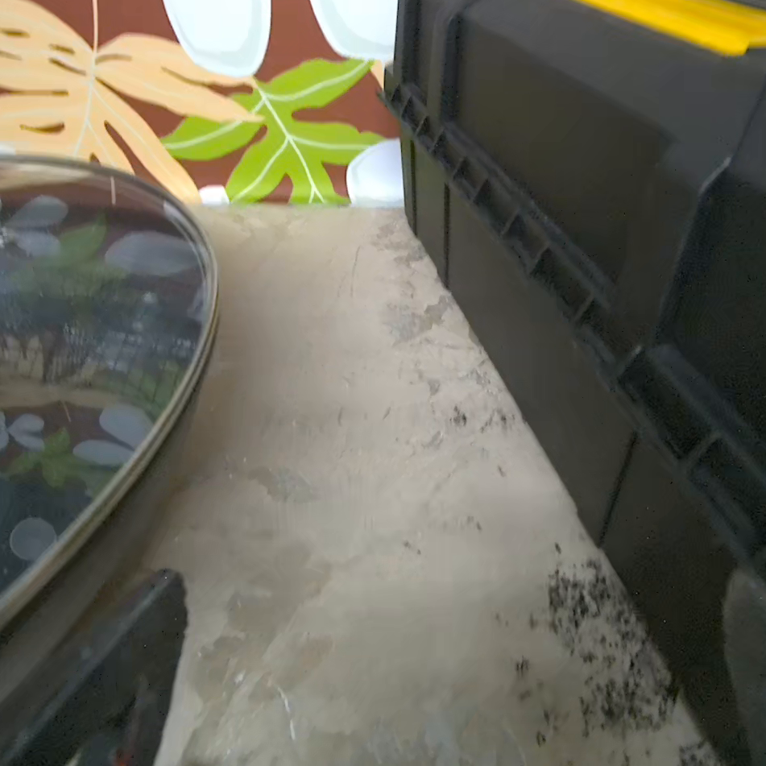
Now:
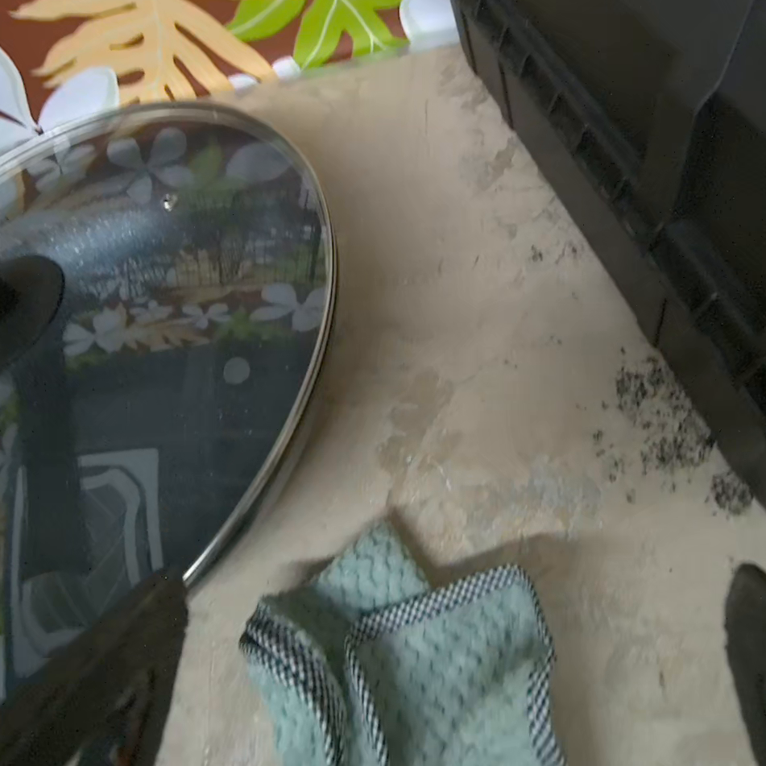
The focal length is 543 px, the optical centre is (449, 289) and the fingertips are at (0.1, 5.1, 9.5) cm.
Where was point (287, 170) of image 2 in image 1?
[184, 271]
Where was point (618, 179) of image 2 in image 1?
[583, 299]
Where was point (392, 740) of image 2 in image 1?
out of view
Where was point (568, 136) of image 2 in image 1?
[523, 258]
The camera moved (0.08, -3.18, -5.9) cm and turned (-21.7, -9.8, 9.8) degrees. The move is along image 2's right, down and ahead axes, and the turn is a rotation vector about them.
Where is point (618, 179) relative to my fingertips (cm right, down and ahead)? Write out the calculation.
In image 1: (583, 299)
Lens distortion: small
With the camera's turn undone = (583, 299) rotated by (21.7, 9.8, -9.8) degrees = (683, 42)
Parallax in y = 42 - 179 = -137 px
Pixels from centre = 42 - 289 = -247 px
Depth = (focal length * move down - pixels from centre * move ahead) / parallax = (543 * (-3.18) - (-247) * (-5.9)) / (-137) = (-1726.74 - 1457.3) / (-137) = -3184.04 / (-137) = 23.2 cm
Right of the camera: about 7.3 cm
Down from the camera: about -4.4 cm
Offset = (right, down, depth) - fingertips = (7.3, -4.4, 23.2) - (0.1, 5.1, 9.5) = (7.2, -9.5, 13.7) cm
If I closed now, would that point be between the fingertips? no
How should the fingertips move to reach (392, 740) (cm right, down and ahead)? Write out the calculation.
In image 1: out of view, so can't triangulate
Estimated depth: about 22.7 cm
Right of the camera: about -2.4 cm
Down from the camera: about 17.6 cm
Offset = (right, down, depth) - fingertips = (-2.4, 17.6, 22.7) - (0.1, 5.1, 9.5) = (-2.5, 12.5, 13.2) cm
If I closed now, would that point be between the fingertips? no
